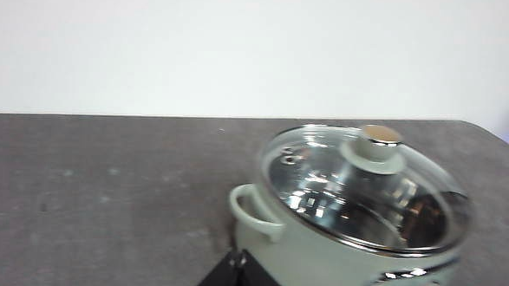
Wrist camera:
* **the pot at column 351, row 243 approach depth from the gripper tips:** 19.7 cm
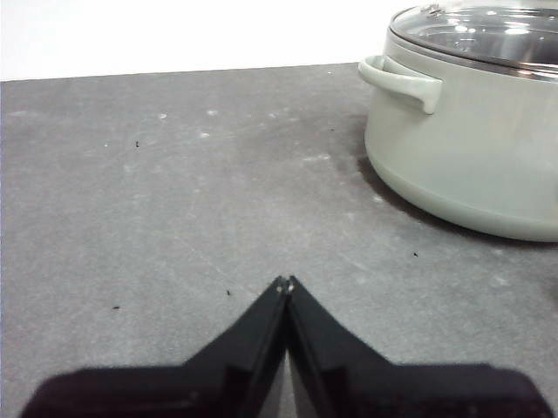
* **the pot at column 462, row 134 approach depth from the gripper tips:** 16.3 cm
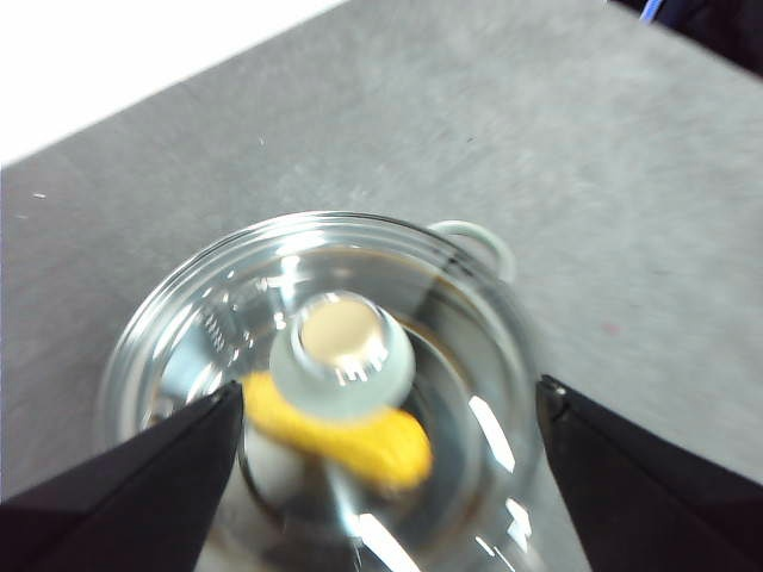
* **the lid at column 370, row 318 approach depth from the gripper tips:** 12.4 cm
